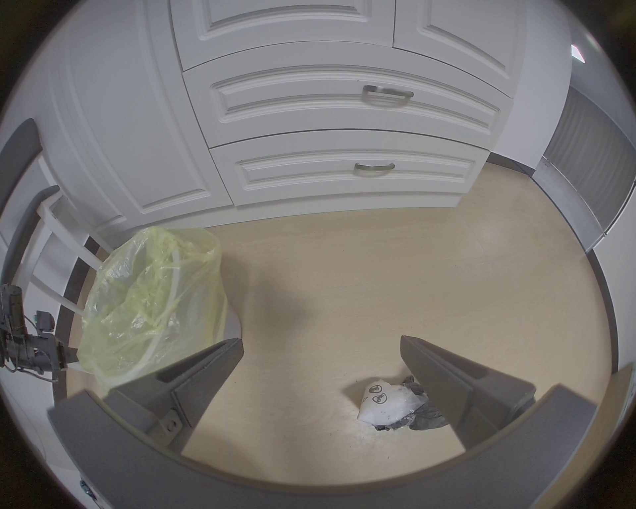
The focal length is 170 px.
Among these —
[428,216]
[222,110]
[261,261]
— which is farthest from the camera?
[428,216]

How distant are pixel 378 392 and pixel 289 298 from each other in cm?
26.8

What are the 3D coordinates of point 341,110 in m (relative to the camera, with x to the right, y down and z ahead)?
(0.047, -0.293, 0.284)

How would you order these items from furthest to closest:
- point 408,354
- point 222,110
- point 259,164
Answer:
point 259,164
point 222,110
point 408,354

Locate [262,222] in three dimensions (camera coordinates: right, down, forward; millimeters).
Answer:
(-180, -104, 536)

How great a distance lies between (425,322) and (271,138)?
1.770 feet

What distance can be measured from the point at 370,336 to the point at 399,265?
0.667 ft

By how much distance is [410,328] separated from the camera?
1.112 feet

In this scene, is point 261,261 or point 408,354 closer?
point 408,354

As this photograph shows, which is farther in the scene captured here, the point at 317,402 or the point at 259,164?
the point at 259,164

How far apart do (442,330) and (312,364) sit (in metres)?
0.306

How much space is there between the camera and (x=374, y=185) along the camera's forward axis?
0.454 metres

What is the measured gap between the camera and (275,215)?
0.534 metres

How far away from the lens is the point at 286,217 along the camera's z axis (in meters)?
0.544

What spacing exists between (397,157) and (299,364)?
0.534 m

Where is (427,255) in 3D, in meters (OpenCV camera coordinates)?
(0.314, 0.003, 0.444)

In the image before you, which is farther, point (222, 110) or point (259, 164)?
point (259, 164)

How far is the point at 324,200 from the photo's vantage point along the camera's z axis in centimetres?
50.3

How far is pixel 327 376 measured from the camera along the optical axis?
29.7 cm

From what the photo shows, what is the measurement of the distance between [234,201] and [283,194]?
0.479ft

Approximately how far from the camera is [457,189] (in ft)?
1.552

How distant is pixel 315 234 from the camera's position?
50.0 centimetres

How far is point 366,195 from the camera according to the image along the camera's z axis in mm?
495
